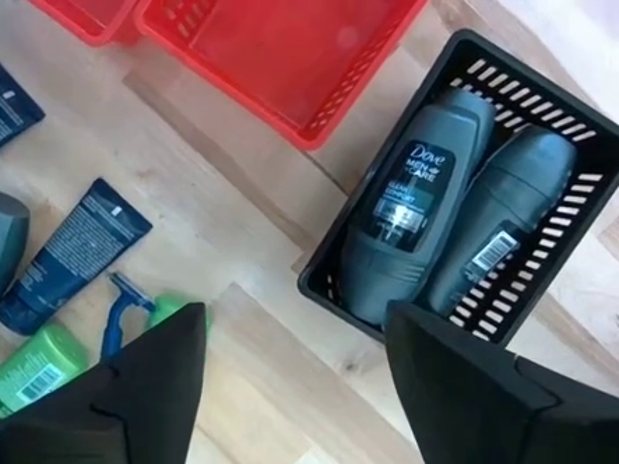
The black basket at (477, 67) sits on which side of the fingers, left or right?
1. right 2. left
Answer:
1
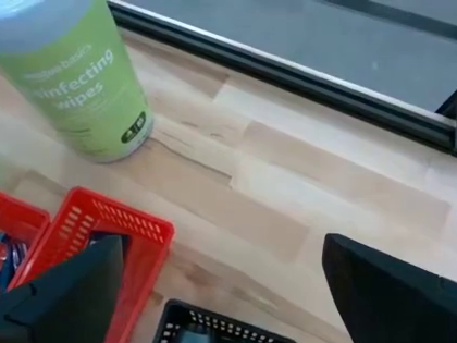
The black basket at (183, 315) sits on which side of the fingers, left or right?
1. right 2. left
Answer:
2
